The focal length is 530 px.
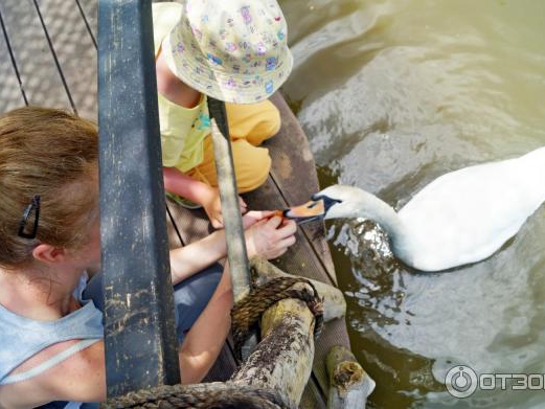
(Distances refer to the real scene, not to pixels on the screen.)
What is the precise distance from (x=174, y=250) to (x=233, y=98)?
671 mm

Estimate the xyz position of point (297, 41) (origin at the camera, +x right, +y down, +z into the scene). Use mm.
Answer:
(148, -960, 3116)

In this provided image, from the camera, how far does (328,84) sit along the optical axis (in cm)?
297

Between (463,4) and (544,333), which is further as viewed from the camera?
(463,4)

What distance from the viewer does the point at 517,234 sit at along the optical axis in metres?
2.48

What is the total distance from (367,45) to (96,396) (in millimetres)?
2487

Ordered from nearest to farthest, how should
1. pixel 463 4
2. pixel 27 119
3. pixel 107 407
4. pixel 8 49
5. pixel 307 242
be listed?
pixel 107 407
pixel 27 119
pixel 307 242
pixel 8 49
pixel 463 4

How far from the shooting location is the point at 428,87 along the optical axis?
2892mm

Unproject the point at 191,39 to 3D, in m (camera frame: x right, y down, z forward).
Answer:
(-0.22, -0.46, 1.47)

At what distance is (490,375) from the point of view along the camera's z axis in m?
2.21

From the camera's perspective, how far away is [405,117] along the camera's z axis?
9.23 ft

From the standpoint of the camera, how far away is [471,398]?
2194 mm

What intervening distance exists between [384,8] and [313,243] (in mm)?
1745

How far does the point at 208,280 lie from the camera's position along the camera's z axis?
1887 mm

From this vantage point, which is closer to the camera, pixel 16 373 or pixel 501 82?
pixel 16 373

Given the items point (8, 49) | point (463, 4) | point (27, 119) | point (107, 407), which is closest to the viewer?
point (107, 407)

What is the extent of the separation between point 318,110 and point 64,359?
6.62 ft

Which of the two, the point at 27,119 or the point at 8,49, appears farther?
the point at 8,49

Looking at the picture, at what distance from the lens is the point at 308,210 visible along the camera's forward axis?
183cm

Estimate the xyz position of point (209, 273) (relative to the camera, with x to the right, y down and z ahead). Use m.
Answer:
(-0.22, 0.25, 1.90)

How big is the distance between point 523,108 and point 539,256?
2.71 feet

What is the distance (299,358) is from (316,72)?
2.15m
